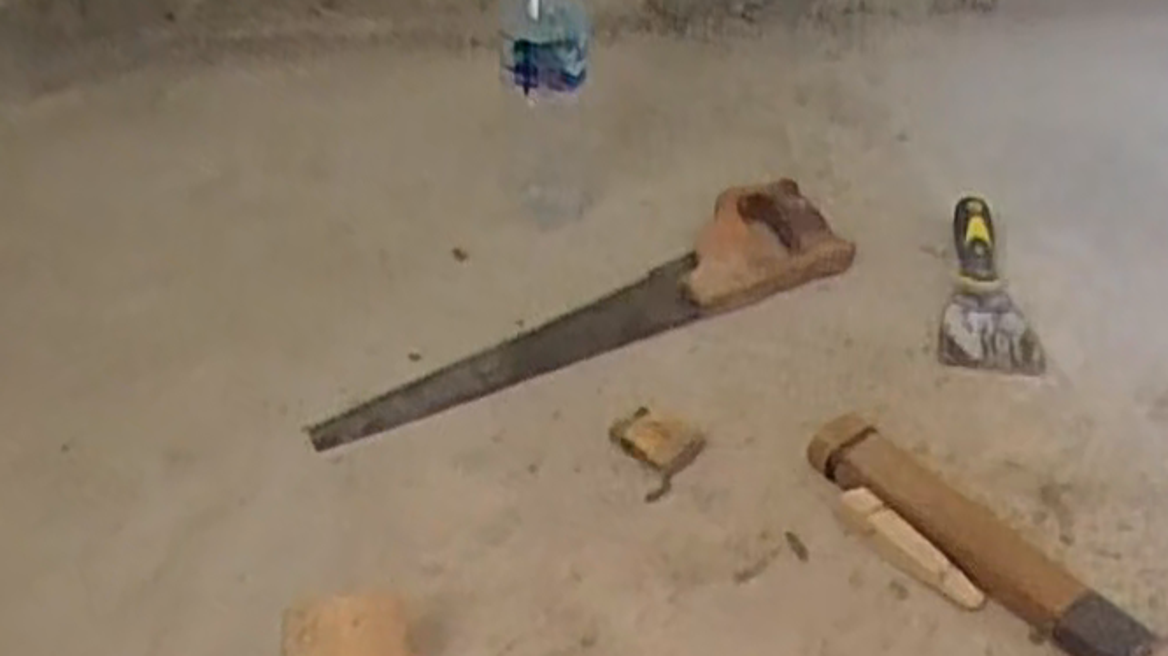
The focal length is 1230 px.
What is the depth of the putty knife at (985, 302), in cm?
92.7
